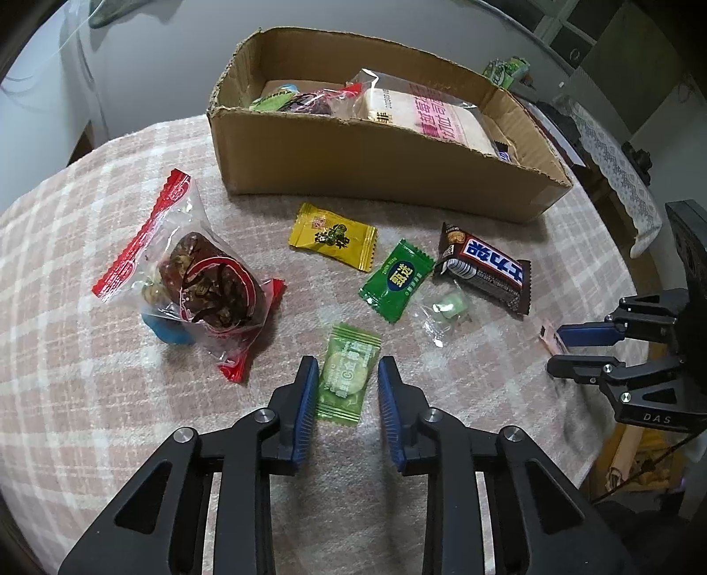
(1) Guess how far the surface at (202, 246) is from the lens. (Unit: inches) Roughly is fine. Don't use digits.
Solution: Three inches.
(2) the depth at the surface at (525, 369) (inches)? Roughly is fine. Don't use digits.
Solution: Six inches.
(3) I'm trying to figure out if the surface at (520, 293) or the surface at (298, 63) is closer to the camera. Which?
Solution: The surface at (520, 293).
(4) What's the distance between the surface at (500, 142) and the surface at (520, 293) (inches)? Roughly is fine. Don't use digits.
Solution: Seven inches.
